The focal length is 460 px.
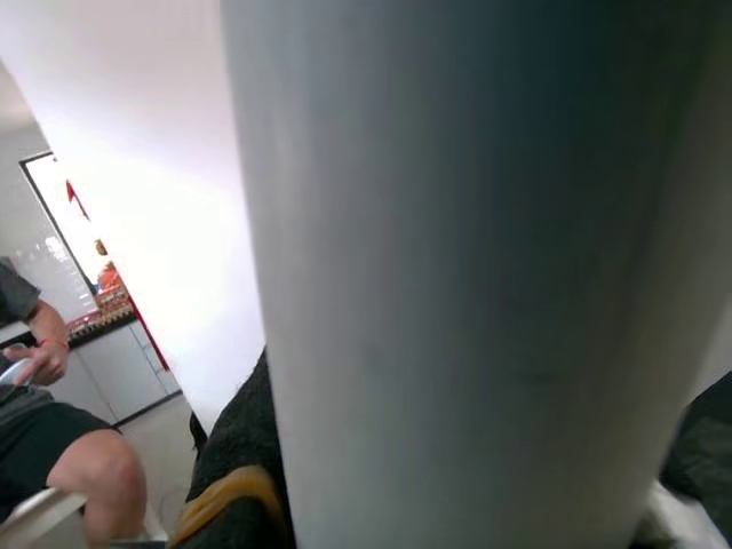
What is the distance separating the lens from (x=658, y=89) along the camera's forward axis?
0.04 m

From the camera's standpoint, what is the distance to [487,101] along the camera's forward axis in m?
0.04

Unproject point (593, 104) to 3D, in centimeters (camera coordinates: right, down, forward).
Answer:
(2.0, -1.5, 4.1)

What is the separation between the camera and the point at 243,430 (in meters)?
0.07

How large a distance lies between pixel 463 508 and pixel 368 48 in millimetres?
58

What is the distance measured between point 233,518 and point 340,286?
3.5 centimetres

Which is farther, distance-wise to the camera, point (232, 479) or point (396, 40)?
point (232, 479)

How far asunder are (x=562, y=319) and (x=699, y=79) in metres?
0.03

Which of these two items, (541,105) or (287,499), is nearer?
(541,105)

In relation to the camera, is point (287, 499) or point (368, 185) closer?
point (368, 185)

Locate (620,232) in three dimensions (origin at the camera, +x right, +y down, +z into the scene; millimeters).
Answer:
(25, -4, 45)

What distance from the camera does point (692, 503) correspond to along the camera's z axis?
65 mm

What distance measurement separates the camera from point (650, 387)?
0.199 ft

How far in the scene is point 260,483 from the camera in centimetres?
6.5

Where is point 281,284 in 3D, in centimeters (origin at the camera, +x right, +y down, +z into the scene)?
(-1.1, 0.2, 6.1)

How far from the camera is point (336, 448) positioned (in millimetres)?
62

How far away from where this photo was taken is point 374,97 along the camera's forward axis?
0.148 feet

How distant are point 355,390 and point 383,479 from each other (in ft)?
0.05

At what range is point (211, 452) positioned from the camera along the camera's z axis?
0.07 meters
